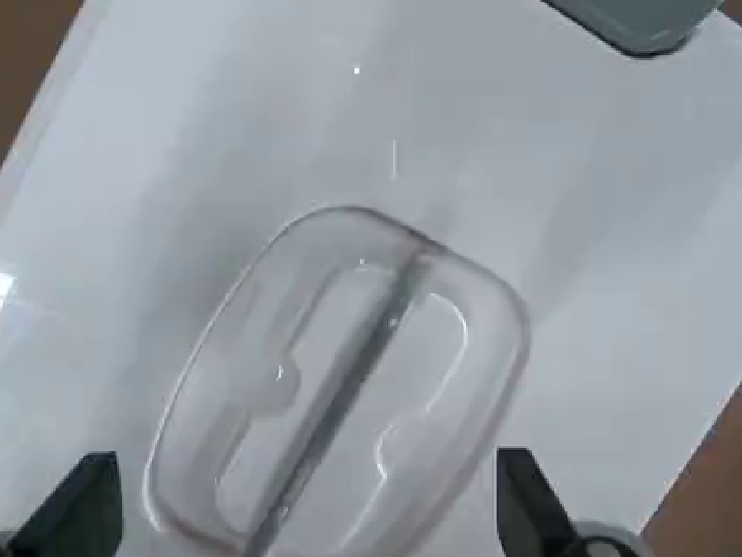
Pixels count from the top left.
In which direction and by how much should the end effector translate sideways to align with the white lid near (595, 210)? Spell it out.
Right: eighty-two millimetres
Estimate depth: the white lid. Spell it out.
One hundred ninety-one millimetres
